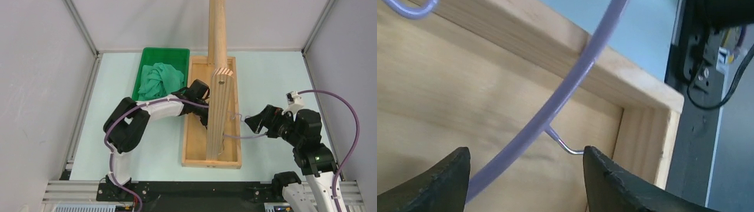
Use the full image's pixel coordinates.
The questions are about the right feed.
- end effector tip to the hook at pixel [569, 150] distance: 0.10 m
